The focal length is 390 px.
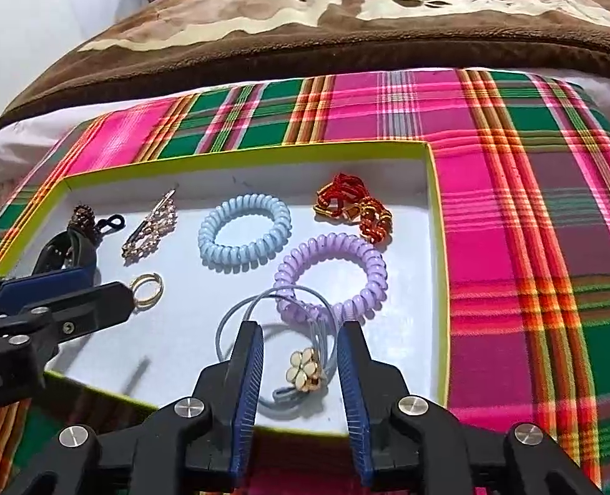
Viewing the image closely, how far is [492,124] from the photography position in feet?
0.776

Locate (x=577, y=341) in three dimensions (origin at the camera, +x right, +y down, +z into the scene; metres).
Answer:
(0.120, 0.042, 0.134)

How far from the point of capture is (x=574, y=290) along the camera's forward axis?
0.150 m

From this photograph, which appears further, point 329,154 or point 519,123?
point 519,123

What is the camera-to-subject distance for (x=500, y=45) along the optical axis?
1.191ft

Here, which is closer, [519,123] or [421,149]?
[421,149]

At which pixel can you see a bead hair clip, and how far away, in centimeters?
(150, 224), 23.6 centimeters

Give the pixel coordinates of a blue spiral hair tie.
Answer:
(245, 230)

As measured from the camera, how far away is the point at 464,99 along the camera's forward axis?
0.264 meters

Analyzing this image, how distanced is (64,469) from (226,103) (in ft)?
1.109

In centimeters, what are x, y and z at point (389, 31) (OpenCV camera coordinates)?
(10.7, -26.7, 41.5)

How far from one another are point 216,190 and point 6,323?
0.521 ft

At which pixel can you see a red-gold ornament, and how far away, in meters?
(353,206), 0.204 meters

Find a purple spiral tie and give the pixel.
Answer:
(331,277)

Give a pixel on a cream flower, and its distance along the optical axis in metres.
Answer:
[305,369], 0.145 metres

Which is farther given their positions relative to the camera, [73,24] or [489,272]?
[73,24]

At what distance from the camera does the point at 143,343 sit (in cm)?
18.1

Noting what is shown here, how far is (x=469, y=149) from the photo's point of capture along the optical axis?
0.741 feet

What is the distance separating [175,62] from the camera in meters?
0.497

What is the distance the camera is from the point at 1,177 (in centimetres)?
58.7

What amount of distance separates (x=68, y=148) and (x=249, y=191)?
28.8 cm

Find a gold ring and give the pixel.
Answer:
(147, 288)
